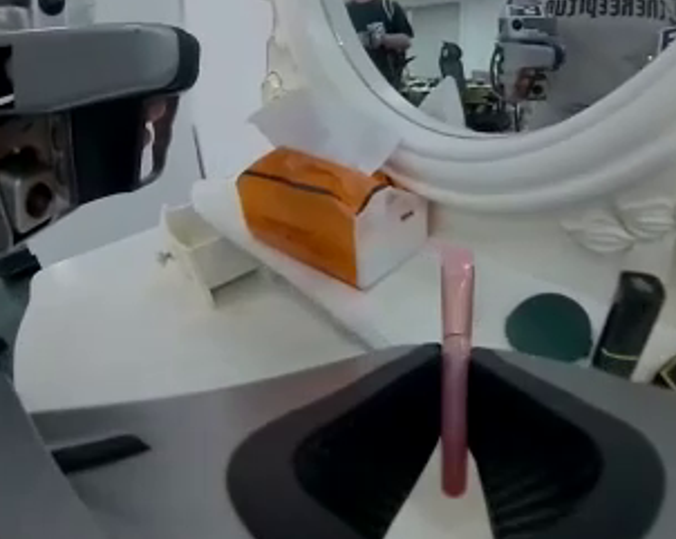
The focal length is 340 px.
Tell me if the point at (336, 224) is nearer to the camera than 0.54 m.
Answer:
Yes.
Give me the direct distance from the point at (585, 296) to the point at (336, 224).
Answer:
0.18 m.
What is the distance between the camera and the point at (301, 318)?
Answer:
0.38 m.
Need depth of the point at (258, 34) from the camera.
Answer:
0.43 m.
